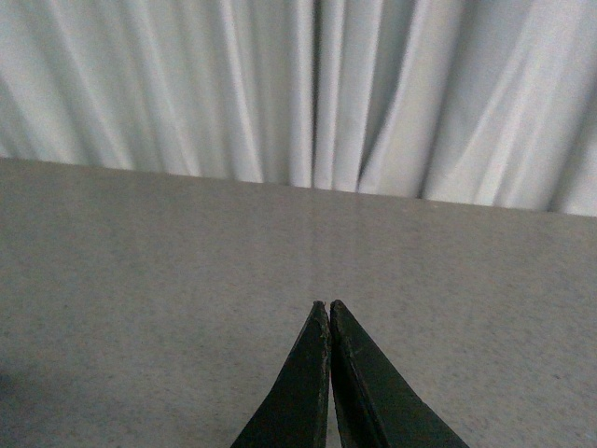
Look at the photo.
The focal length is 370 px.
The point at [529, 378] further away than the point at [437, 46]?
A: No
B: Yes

A: No

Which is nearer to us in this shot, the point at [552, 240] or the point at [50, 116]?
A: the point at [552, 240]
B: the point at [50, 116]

A: the point at [552, 240]

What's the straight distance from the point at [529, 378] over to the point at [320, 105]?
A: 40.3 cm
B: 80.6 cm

A: 40.3 cm

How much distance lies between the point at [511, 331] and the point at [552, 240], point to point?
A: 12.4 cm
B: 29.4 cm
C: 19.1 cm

C: 19.1 cm

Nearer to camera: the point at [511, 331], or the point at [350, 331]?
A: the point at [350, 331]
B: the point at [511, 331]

A: the point at [350, 331]

